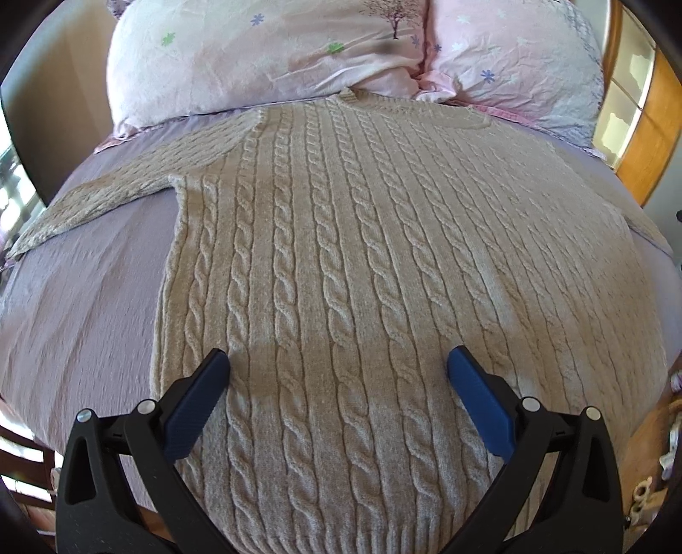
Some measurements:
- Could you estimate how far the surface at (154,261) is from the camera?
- 14.0 cm
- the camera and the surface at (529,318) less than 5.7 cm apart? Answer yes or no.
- no
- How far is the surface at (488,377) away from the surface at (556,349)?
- 7.6 cm
